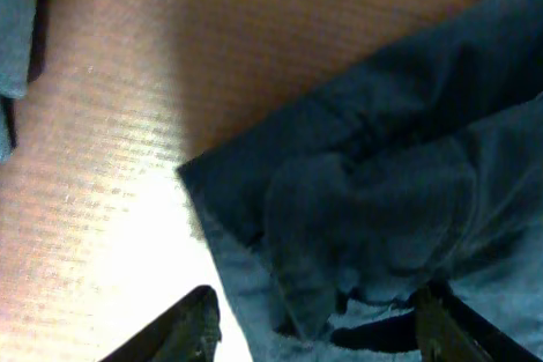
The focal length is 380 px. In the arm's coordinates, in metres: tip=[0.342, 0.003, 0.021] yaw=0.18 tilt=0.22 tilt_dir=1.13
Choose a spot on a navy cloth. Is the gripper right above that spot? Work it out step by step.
Navy cloth: pixel (4, 31)
Spot straight below the gripper: (309, 280)
Offset right in the picture ≈ -0.068 m
Offset up in the picture ≈ 0.064 m
Picture right, in the arm's axes = (cos(yaw), sin(yaw)) = (cos(0.18), sin(0.18)) = (0.984, 0.179)
Picture up, in the arm's axes = (-sin(yaw), cos(yaw)) = (-0.179, 0.984)
Move = offset right × picture right + offset up × picture up = -0.068 × (0.984, 0.179) + 0.064 × (-0.179, 0.984) = (-0.078, 0.051) m
Target = tip + move = (0.342, 0.003) + (-0.078, 0.051) = (0.264, 0.054) m
Distance to move = √((-0.078)² + 0.051²) = 0.093 m
Lined up (within 0.02 m)? 0.093 ≥ 0.02, so no
